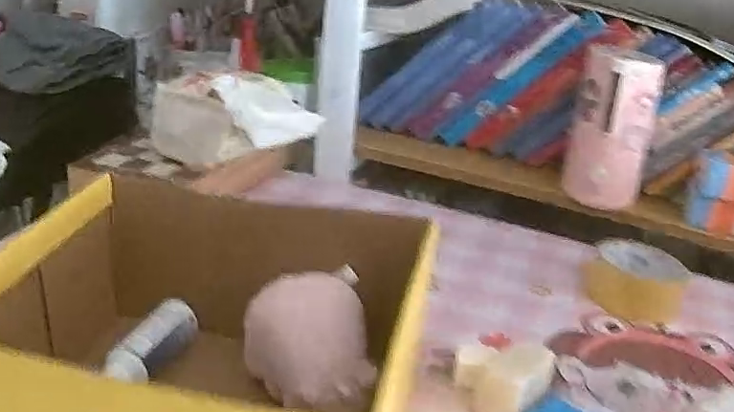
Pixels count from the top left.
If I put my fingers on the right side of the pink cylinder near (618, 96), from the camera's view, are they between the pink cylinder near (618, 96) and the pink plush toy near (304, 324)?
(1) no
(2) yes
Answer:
1
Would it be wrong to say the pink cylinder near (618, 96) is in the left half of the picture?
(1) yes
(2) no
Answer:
1
